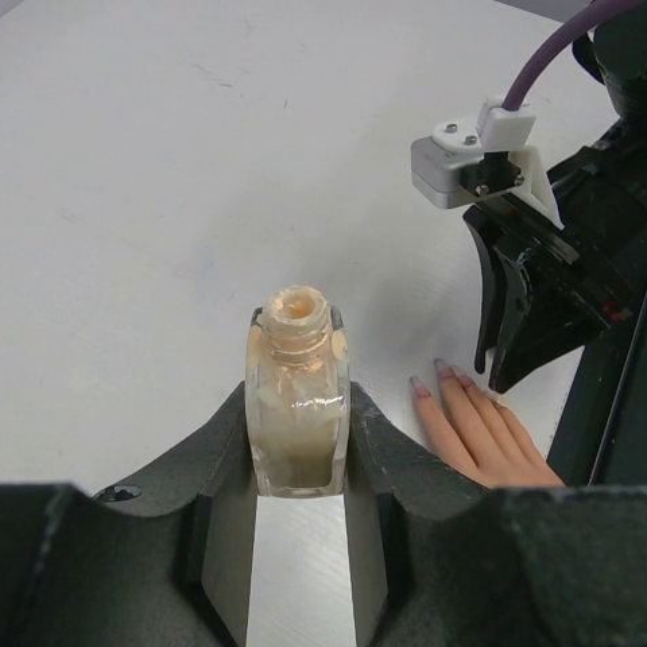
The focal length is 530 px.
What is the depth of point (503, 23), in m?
0.606
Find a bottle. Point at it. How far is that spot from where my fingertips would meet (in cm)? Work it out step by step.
Where the fingertips would meet: pixel (301, 393), depth ≈ 14.9 cm
Bottle: pixel (297, 371), depth ≈ 11.3 cm
Forward = object depth − fingertip depth = 11.3 − 14.9 = -3.6 cm
Right of the fingertips ≈ -0.1 cm
Down from the fingertips ≈ -0.9 cm
Total distance = √(forward² + right² + down²) = √((-3.6)² + (-0.1)² + (-0.9)²) = 3.7 cm
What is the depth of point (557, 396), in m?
0.405
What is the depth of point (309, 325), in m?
0.109
